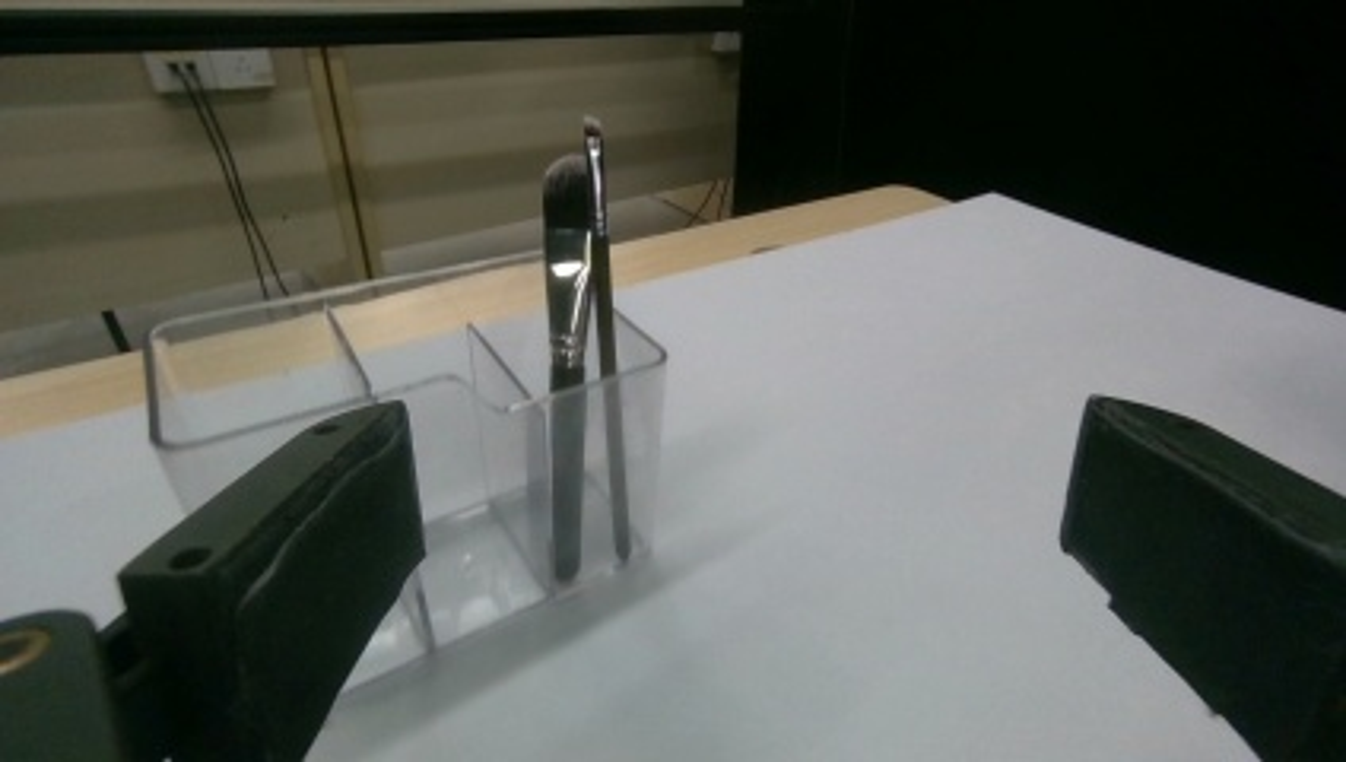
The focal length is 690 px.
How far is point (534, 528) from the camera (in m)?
0.208
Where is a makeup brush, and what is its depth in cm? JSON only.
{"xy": [566, 176], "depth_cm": 22.3}
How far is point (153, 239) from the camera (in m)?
1.151
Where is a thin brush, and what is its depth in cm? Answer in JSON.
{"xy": [601, 246], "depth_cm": 22.3}
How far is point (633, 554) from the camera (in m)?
0.246
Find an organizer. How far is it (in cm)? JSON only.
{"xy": [255, 369], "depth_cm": 19.0}
